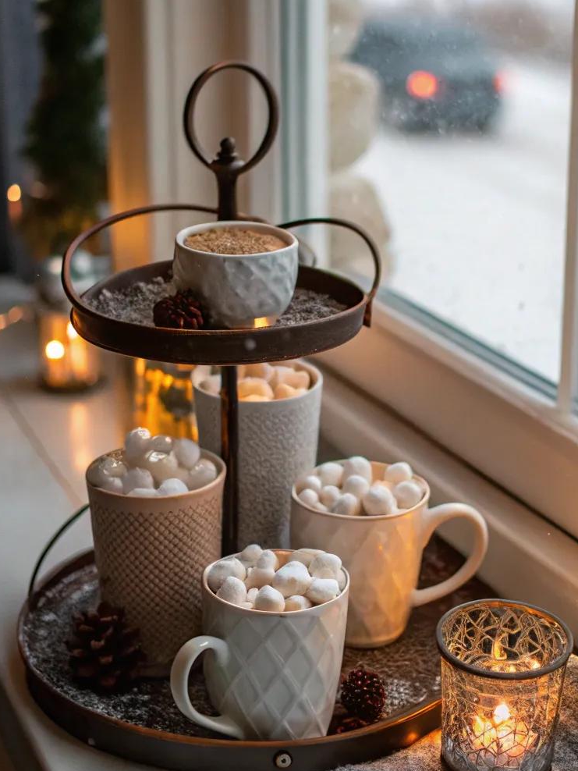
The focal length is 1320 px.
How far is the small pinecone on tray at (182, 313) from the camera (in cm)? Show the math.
Endpoints: (152, 314), (204, 314)
Real size ≈ 3.4 cm
Size in pixels = 204 - 152 = 52 px
Depth = focal length × real size / size in pixels = 1320 × 3.4 / 52 = 86.3 cm
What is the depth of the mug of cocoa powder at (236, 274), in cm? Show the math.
Endpoints: (173, 274), (297, 274)
Real size ≈ 8.1 cm
Size in pixels = 297 - 173 = 124 px
Depth = focal length × real size / size in pixels = 1320 × 8.1 / 124 = 86.2 cm
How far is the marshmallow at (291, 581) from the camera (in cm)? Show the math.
Endpoints: (273, 580), (311, 580)
Real size ≈ 2.5 cm
Size in pixels = 311 - 273 = 38 px
Depth = focal length × real size / size in pixels = 1320 × 2.5 / 38 = 86.8 cm
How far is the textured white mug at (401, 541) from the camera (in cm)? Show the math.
Endpoints: (290, 542), (488, 542)
Real size ≈ 14.5 cm
Size in pixels = 488 - 290 = 198 px
Depth = focal length × real size / size in pixels = 1320 × 14.5 / 198 = 96.7 cm
